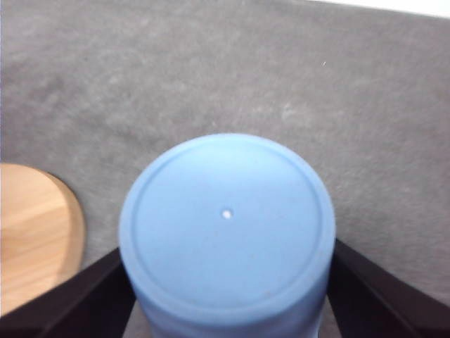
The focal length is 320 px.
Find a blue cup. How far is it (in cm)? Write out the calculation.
Position in the image: (227, 230)
Endpoints: (119, 235), (335, 235)
Span in pixels = 335 - 119 = 216 px
Physical span ≈ 5.5 cm
Distance from the camera = focal length * physical span / span in pixels = 320 * 5.5 / 216 = 8.1 cm
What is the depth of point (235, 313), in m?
0.068
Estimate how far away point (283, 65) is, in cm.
30.3
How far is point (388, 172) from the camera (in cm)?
22.3
